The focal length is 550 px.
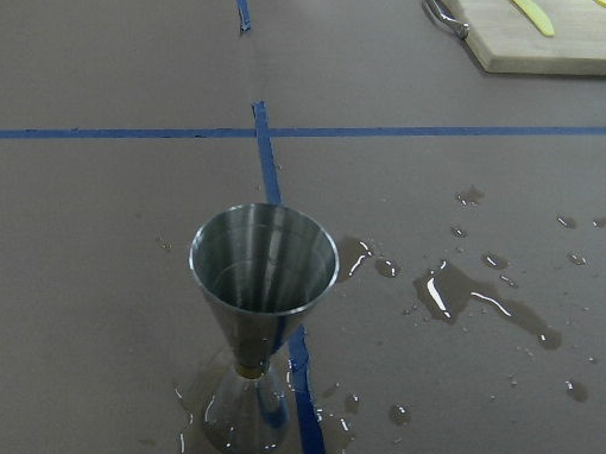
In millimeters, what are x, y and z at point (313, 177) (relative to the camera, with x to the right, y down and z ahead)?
(7, -34, 384)

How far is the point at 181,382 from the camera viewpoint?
265mm

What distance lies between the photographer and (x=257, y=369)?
214 millimetres

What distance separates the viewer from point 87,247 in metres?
0.318

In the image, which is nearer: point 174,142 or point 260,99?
point 174,142

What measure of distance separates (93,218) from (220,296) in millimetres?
176

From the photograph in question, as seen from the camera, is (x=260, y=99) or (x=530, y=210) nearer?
(x=530, y=210)

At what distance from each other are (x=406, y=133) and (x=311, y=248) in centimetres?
26.8

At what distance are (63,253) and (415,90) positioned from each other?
1.027 feet

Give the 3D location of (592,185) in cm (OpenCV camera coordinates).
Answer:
(21.0, -3.0, 41.2)

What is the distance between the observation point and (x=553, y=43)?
531mm

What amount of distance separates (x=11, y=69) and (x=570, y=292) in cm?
43.7

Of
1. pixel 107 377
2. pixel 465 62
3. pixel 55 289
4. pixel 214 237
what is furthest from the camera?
pixel 465 62

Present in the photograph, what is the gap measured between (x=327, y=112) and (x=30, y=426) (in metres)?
0.305

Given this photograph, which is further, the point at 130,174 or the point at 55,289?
the point at 130,174

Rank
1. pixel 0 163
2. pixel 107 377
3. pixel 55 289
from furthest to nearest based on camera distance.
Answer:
pixel 0 163
pixel 55 289
pixel 107 377

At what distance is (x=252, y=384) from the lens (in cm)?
23.2

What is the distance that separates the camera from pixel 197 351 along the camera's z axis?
27.8 cm

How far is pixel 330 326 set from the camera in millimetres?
299

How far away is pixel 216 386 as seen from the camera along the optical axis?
10.37 inches

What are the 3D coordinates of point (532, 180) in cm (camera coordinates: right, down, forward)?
(16.6, -3.4, 40.9)

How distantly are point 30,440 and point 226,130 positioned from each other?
250 millimetres

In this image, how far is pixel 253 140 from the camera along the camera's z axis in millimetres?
406
